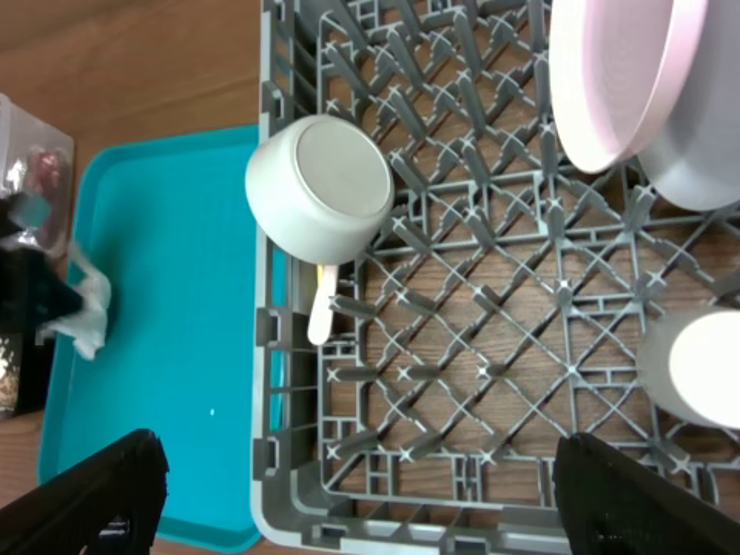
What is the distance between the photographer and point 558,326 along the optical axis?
0.386 meters

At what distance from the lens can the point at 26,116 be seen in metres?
0.565

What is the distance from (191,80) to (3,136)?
8.39 inches

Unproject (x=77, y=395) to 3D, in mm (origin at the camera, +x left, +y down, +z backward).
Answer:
(332, 134, -559)

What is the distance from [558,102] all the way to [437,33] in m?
0.131

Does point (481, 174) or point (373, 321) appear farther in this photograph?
point (373, 321)

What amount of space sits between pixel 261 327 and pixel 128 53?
476mm

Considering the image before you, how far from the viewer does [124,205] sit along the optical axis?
1.919ft

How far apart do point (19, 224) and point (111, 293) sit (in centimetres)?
14.6

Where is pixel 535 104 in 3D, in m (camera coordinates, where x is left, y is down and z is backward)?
(-0.138, -0.144, -0.417)

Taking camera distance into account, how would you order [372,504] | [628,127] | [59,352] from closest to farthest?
[628,127] < [372,504] < [59,352]

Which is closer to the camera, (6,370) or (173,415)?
(173,415)

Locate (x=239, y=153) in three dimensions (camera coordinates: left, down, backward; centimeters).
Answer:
(14.0, -13.4, -53.6)

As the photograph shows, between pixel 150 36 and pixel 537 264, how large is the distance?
556mm

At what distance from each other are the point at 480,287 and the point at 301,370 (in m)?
0.160

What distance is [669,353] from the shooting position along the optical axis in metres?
0.259

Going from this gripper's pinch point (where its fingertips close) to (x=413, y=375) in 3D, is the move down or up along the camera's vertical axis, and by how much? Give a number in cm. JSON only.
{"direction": "down", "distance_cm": 4.3}

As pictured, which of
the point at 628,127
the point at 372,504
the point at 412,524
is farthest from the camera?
the point at 372,504

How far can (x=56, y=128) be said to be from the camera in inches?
25.94

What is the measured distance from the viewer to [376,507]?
405mm

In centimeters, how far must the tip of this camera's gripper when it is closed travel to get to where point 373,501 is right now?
34.6

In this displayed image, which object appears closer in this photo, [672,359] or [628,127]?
[672,359]

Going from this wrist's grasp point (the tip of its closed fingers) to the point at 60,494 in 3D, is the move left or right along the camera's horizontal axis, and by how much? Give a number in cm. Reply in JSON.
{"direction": "left", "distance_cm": 3.9}

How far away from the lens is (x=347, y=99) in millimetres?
493

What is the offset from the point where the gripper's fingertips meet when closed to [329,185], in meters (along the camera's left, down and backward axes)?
(0.027, -0.100, -0.263)

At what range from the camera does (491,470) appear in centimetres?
38.7

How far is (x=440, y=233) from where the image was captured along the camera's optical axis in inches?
16.75
